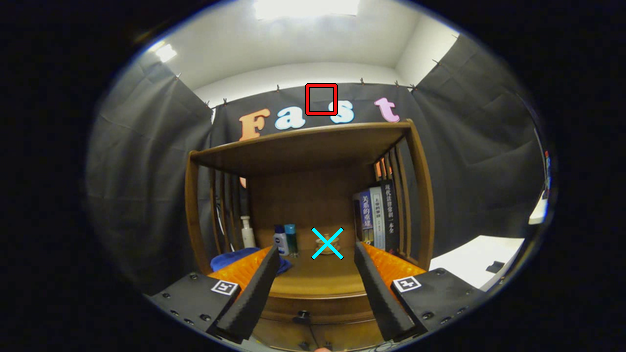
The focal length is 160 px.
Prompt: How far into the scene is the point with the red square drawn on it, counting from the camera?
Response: 115.1 centimetres.

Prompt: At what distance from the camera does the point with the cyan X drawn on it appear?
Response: 53.4 centimetres.

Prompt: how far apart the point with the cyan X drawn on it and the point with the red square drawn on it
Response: 120.6 centimetres.

